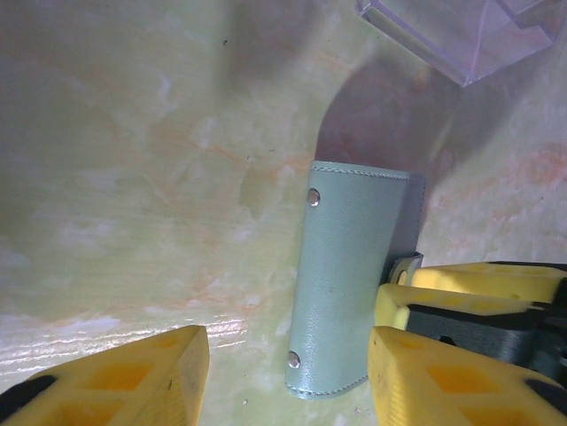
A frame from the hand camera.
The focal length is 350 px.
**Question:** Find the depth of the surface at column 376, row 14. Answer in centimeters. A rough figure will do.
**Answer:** 17 cm

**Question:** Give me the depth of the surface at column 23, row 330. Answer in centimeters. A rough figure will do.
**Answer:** 10 cm

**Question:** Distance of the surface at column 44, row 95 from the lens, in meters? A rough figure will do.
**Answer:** 0.10 m

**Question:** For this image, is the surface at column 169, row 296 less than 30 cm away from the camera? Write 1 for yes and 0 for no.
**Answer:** 1

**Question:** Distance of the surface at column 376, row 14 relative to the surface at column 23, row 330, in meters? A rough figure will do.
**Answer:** 0.19 m

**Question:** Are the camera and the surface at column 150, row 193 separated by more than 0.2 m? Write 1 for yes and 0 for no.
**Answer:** 0

